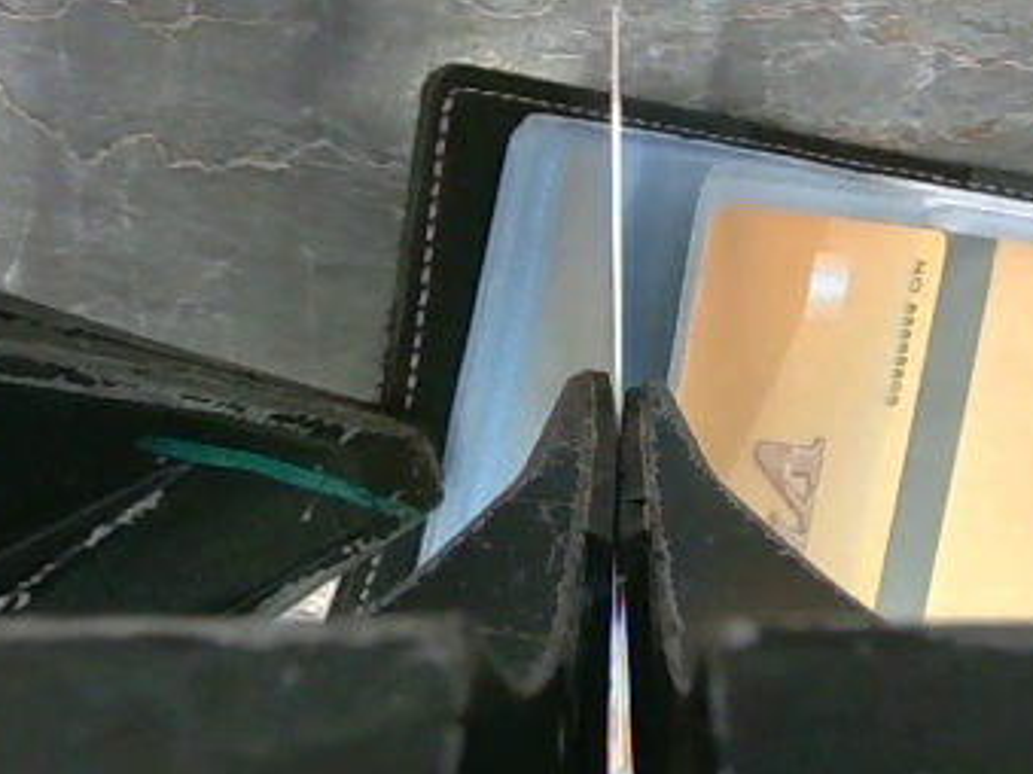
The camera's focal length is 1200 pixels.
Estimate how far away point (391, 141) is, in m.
0.216
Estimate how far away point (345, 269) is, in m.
0.218
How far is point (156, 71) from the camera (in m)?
0.218
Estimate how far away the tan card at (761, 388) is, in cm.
20.7
